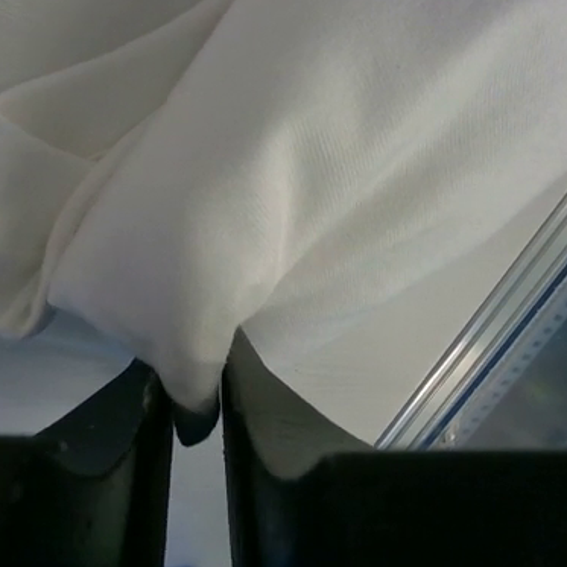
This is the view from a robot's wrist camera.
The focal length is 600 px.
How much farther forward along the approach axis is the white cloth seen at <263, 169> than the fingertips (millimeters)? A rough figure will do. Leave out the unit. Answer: 13
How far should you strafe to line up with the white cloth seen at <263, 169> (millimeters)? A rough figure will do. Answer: right: 15
